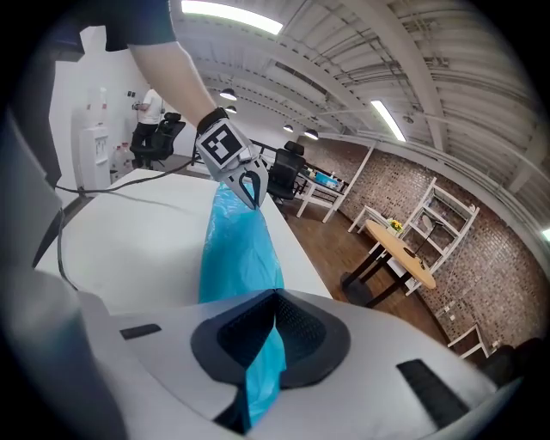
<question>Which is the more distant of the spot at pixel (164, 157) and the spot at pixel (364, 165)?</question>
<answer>The spot at pixel (364, 165) is the farther one.</answer>
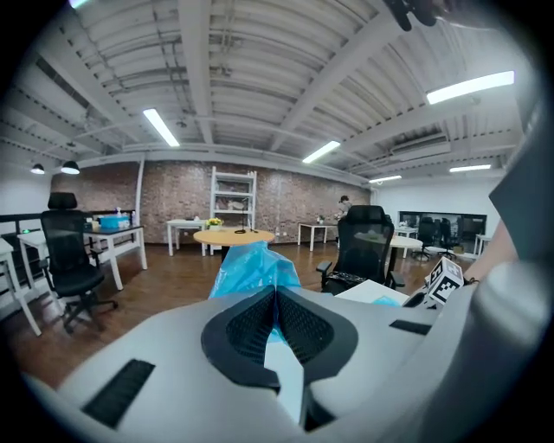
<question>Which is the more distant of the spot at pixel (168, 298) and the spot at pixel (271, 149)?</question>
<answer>The spot at pixel (271, 149) is the farther one.</answer>
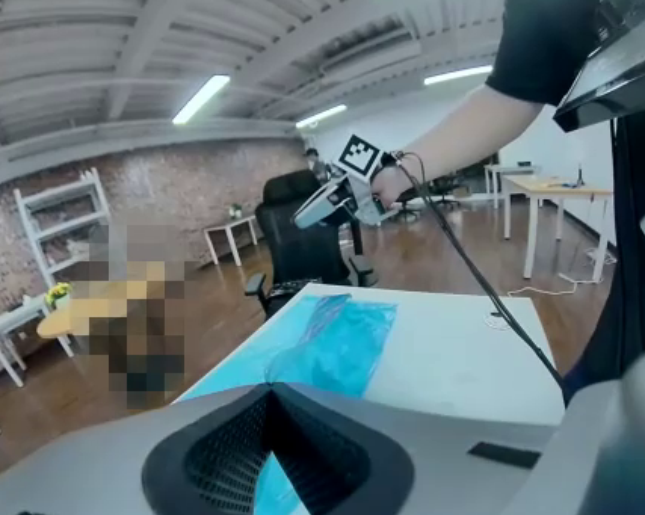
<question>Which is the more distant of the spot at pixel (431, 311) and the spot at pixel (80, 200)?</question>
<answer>The spot at pixel (80, 200) is the farther one.</answer>
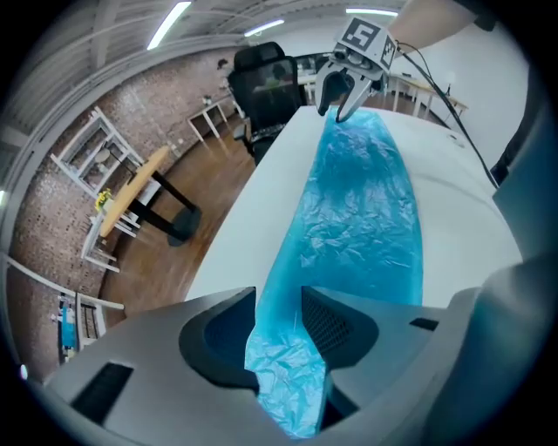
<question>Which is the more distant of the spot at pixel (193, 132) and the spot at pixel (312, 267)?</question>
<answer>The spot at pixel (193, 132) is the farther one.</answer>
